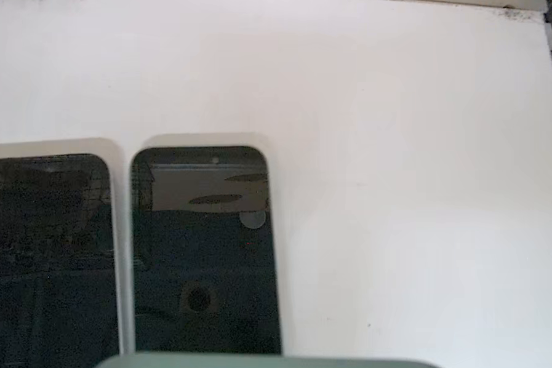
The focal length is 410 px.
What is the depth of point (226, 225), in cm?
21.2
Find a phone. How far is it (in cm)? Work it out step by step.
Location: (203, 241)
Opposite edges: (133, 252), (273, 249)
Size in pixels = sqrt((273 - 133)**2 + (252 - 249)**2) = 140 px
Real size ~ 7.0 cm
Depth = focal length * real size / size in pixels = 410 * 7.0 / 140 = 20.5 cm
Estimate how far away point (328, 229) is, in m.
0.232
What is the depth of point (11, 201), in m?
0.194
